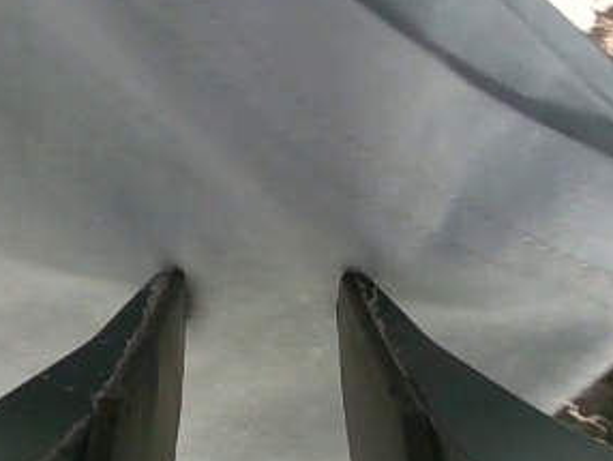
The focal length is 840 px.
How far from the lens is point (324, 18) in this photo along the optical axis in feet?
0.41

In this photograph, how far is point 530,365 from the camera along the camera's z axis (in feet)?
0.54

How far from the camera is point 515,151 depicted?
13.8 cm

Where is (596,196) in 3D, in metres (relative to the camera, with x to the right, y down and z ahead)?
(0.048, -0.006, 0.142)

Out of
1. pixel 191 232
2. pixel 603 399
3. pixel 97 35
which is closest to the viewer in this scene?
pixel 97 35

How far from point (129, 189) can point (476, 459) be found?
86 millimetres

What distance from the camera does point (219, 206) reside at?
0.14 meters

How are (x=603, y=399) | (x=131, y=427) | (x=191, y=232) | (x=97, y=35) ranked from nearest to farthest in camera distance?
(x=131, y=427), (x=97, y=35), (x=191, y=232), (x=603, y=399)

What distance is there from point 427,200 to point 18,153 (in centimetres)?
6.9

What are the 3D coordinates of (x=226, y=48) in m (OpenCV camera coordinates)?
(-0.012, -0.028, 0.128)

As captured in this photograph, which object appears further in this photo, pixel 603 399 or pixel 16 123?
pixel 603 399

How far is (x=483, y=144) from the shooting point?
0.14m

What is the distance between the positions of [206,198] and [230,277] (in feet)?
0.06

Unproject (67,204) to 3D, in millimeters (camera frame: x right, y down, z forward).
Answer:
(-41, -4, 142)

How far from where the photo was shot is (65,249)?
0.15 meters

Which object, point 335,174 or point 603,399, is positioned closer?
point 335,174

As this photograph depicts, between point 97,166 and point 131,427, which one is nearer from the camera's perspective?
point 131,427

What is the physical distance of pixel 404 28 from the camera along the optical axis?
12.8 centimetres

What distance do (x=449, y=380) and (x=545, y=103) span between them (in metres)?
0.06

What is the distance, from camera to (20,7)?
4.85 inches

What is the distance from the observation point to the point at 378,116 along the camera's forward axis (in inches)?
5.31

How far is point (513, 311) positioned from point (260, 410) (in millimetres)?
54

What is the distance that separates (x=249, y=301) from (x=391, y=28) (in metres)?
0.06
